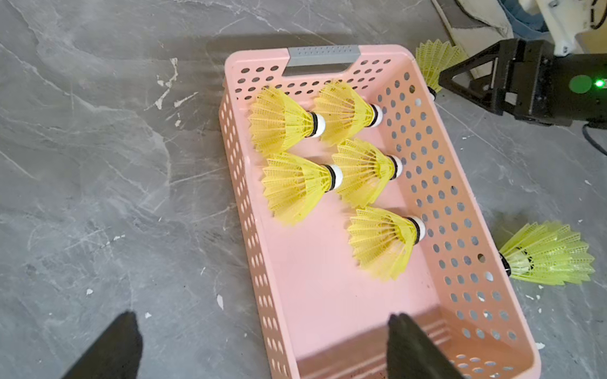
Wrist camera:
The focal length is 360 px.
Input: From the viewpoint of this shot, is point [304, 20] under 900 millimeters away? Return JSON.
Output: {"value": true}
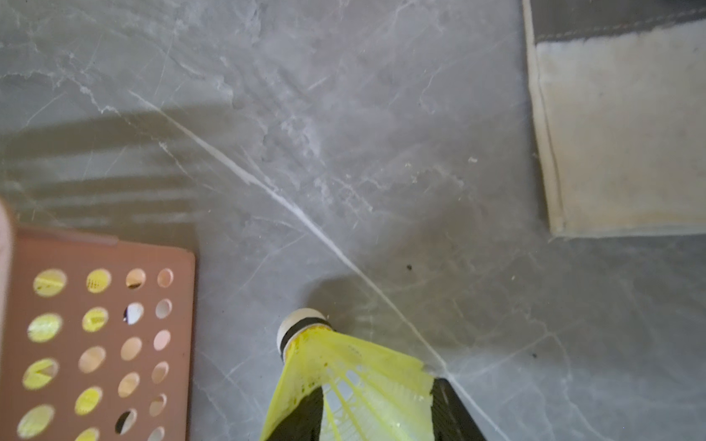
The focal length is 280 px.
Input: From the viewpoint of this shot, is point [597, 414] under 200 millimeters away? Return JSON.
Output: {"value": true}
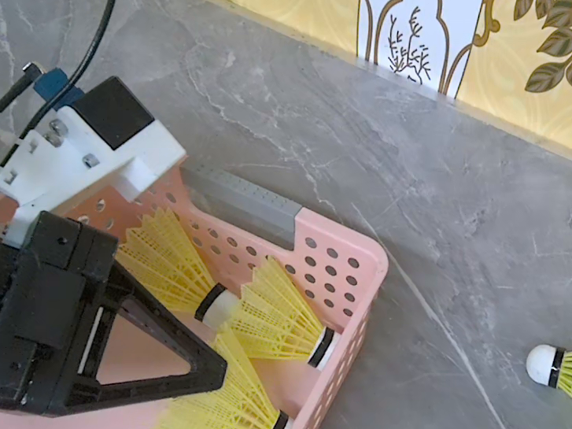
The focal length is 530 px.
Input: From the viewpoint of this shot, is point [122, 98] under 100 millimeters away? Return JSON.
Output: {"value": false}
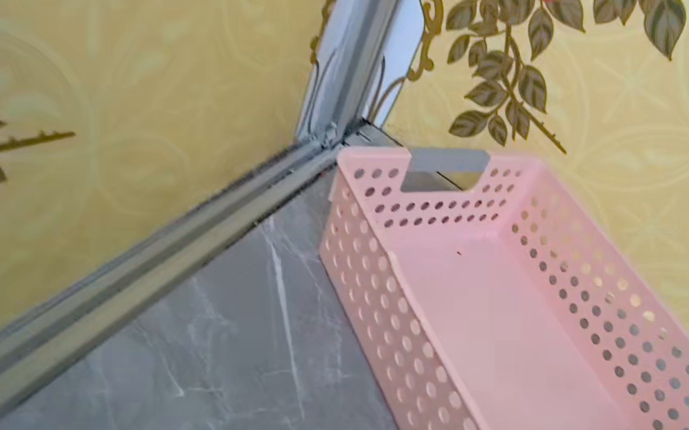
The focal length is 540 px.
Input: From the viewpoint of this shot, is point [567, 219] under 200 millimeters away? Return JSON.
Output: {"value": false}
